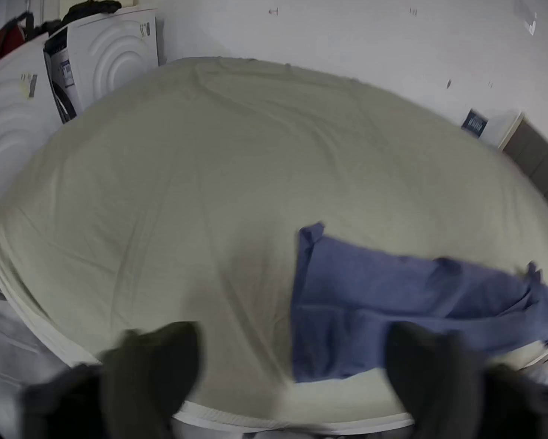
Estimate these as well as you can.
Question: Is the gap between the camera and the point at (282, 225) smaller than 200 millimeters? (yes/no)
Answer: No.

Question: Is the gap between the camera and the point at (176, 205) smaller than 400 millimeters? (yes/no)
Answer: Yes.

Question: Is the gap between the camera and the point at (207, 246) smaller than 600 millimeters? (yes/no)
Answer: Yes.

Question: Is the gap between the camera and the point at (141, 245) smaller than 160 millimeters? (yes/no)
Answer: No.

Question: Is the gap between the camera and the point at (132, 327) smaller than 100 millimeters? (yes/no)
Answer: No.

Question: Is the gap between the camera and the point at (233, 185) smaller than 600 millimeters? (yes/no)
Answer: Yes.

